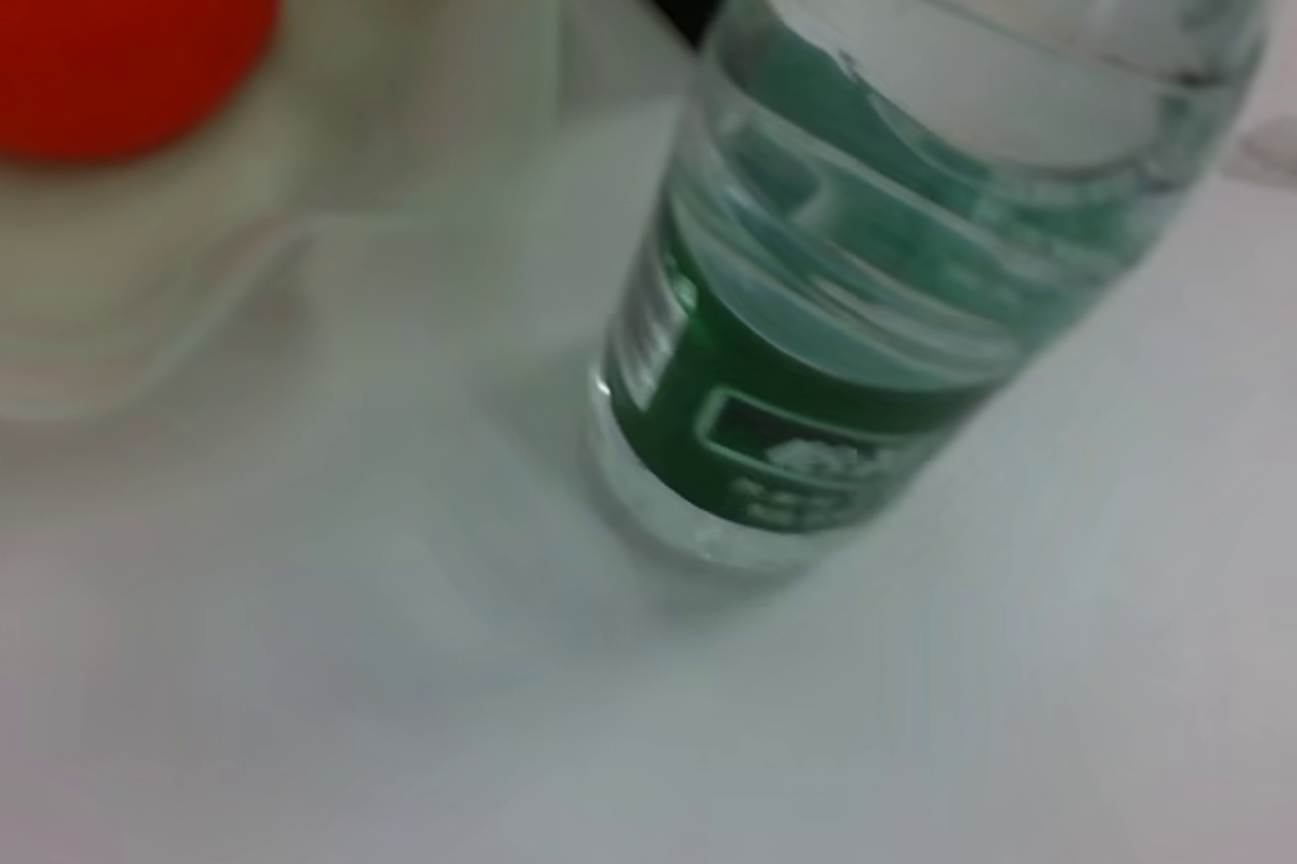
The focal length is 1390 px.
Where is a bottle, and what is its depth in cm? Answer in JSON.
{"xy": [862, 285], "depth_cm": 16.5}
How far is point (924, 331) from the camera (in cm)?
16.8
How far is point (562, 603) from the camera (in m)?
0.248
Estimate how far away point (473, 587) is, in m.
0.247
